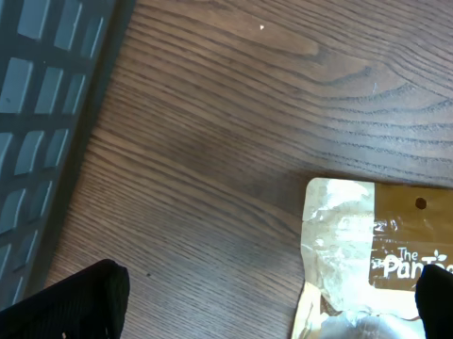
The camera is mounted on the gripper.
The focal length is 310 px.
<question>How far is the snack bag located at column 383, row 230 from where the fingertips are?</question>
<answer>about 120 mm</answer>
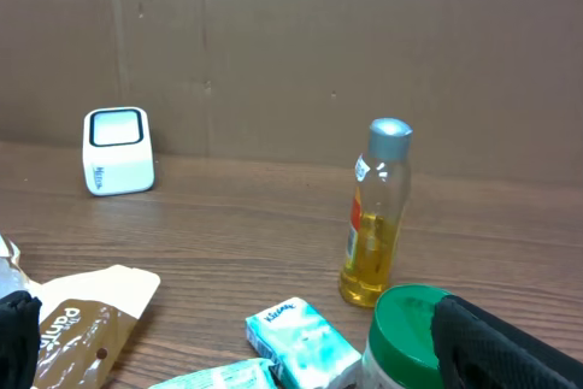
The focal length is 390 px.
<question>How far is the teal packet located at column 293, row 336 from where the fingertips are?</question>
<answer>about 209 mm</answer>
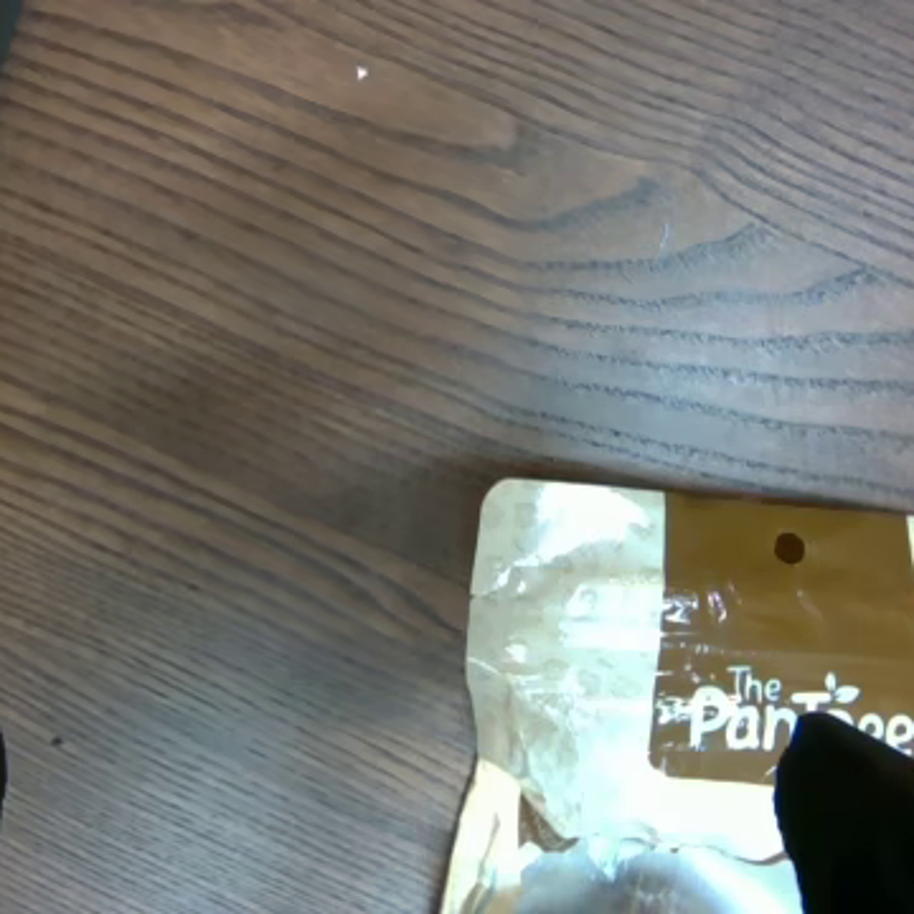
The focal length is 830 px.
<question>How far is the snack bag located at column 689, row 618 from where the fingertips are?</question>
<answer>about 120 mm</answer>
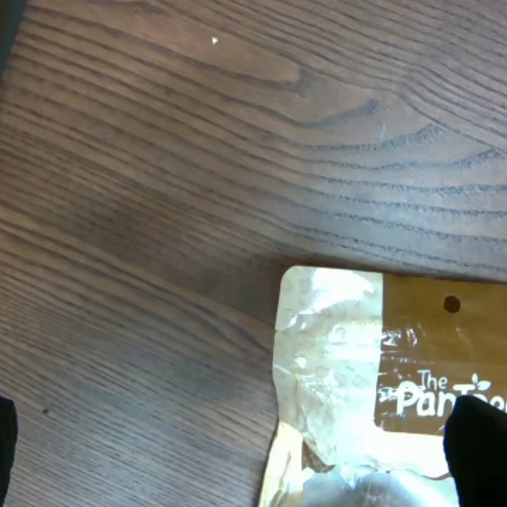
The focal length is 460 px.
<question>How far is the brown snack bag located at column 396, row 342 from where the fingertips are?</question>
<answer>about 118 mm</answer>
